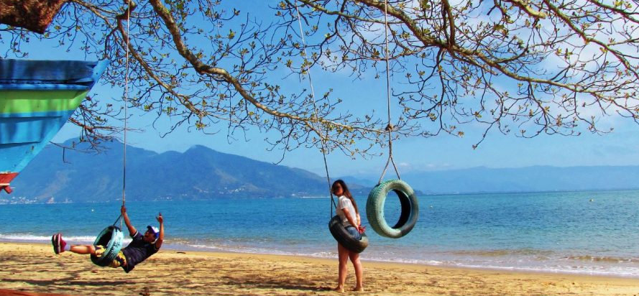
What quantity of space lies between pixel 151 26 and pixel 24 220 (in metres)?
52.2

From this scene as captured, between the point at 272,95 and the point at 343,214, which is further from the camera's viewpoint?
the point at 272,95

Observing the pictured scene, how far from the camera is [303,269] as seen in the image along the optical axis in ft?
40.5

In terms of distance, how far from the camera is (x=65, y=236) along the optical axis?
28953mm

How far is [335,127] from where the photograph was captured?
28.3ft

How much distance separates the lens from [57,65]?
4.54 metres

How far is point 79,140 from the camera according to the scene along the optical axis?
998cm

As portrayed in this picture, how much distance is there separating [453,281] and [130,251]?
21.1 feet

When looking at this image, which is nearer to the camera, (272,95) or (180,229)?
(272,95)

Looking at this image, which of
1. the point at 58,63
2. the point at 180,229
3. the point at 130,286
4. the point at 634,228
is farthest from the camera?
the point at 180,229

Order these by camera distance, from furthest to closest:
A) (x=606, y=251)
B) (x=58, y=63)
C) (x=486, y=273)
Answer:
(x=606, y=251) > (x=486, y=273) > (x=58, y=63)

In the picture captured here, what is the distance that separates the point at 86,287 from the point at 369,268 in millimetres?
6815

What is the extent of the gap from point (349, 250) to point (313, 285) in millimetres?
2475

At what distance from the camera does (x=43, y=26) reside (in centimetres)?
496

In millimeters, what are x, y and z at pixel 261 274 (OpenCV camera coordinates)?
(-1102, 2436, 10805)

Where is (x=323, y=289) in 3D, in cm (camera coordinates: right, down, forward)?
(7, 212, 843)

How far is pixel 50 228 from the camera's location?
1551 inches

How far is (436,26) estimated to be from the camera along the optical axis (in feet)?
24.5

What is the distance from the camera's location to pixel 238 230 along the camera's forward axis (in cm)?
3303

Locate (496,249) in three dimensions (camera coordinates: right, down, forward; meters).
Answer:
(5.96, 3.43, 18.90)

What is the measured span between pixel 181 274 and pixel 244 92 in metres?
4.20

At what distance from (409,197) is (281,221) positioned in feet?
127

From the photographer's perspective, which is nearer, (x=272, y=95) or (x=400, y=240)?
(x=272, y=95)
